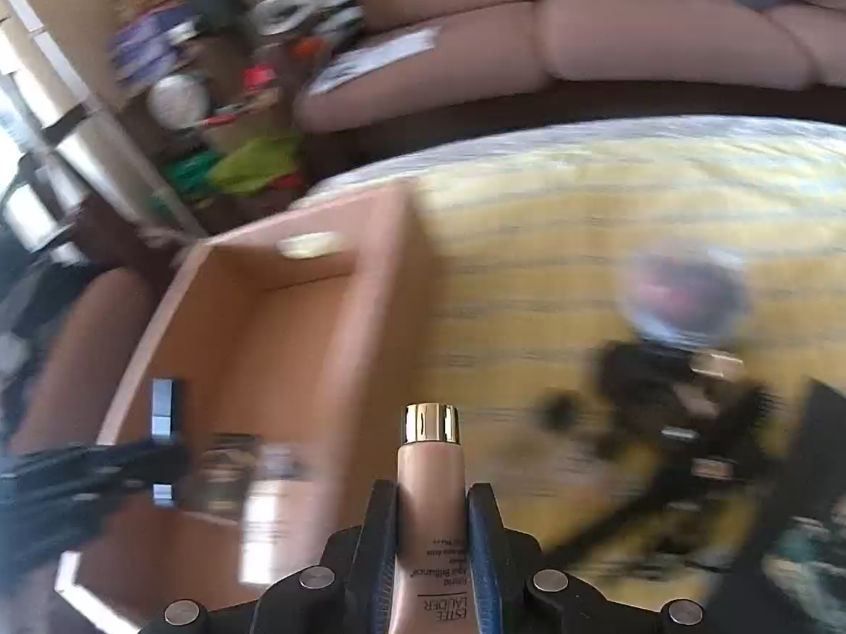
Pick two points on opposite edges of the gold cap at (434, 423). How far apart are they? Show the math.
Real span ≈ 1.5 cm
Edge pixels: (405, 423), (458, 423)
Apparent span = 458 − 405 = 53 px
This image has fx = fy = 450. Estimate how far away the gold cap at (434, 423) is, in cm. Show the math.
Distance = focal length × real span / apparent span = 450 × 1.5 / 53 = 12.7 cm
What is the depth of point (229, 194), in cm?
136.1
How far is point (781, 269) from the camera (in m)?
0.265
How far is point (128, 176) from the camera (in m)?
1.256
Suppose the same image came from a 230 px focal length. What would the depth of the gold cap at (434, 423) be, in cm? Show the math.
Distance = focal length × real span / apparent span = 230 × 1.5 / 53 = 6.5 cm
